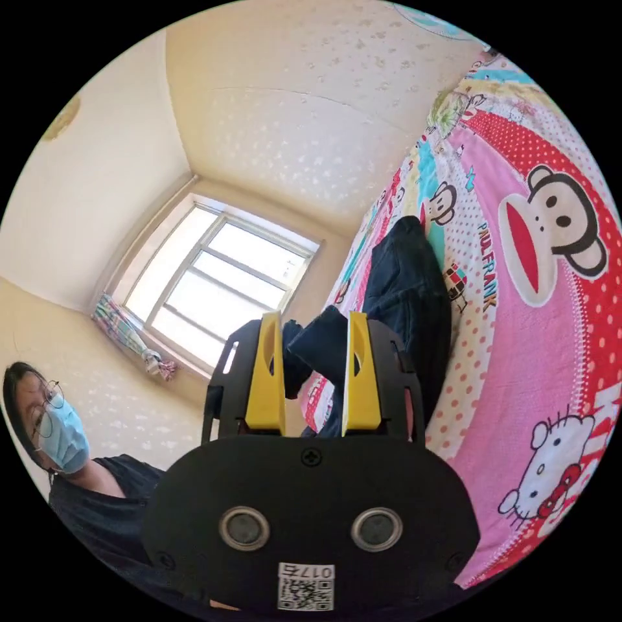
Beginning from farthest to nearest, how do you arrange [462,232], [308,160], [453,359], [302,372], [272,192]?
1. [272,192]
2. [308,160]
3. [302,372]
4. [462,232]
5. [453,359]

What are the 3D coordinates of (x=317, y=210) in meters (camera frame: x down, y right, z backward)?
(-1.274, 0.090, -1.969)

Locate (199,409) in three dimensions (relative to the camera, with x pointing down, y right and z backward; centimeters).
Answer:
(90.8, -109.1, -146.1)

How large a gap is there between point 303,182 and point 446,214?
1.822 m

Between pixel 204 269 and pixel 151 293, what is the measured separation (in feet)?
2.645

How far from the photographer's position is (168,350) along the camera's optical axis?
1.584 meters

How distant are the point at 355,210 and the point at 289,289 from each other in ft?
3.779

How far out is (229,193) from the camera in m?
2.004

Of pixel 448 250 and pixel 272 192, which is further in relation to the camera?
pixel 272 192

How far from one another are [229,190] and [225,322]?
1818 mm

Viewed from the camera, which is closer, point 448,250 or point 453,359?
point 453,359

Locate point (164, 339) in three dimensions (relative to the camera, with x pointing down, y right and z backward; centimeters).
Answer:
(25.8, -169.4, -170.4)

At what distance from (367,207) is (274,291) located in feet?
4.585

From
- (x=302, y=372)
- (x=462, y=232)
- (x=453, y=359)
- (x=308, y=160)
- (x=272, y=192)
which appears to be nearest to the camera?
(x=453, y=359)

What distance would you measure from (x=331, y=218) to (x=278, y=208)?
699 mm

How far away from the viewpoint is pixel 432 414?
0.180m

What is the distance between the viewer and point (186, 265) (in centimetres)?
194.7

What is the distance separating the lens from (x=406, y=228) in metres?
0.415

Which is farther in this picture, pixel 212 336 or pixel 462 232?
pixel 212 336

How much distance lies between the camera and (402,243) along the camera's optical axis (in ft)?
1.302

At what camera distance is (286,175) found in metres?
1.630

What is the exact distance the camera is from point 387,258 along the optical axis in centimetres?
44.0

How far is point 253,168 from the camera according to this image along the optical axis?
1637mm
